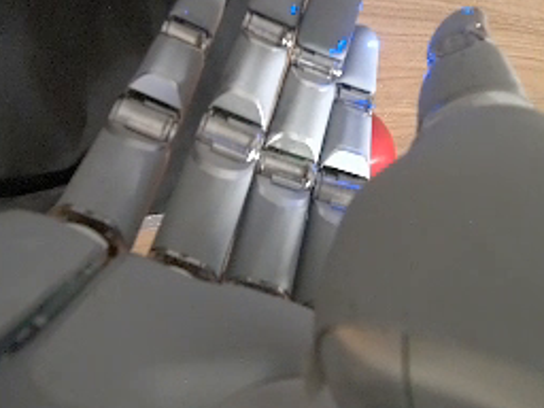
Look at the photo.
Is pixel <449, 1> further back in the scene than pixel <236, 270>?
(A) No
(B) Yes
B
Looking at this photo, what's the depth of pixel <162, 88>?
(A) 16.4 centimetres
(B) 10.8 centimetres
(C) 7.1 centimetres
B
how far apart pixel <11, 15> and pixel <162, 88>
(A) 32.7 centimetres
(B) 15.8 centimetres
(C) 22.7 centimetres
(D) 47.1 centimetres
B
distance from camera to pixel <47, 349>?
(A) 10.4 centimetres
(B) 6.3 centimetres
B
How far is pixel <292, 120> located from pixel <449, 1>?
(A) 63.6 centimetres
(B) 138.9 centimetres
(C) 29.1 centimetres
C
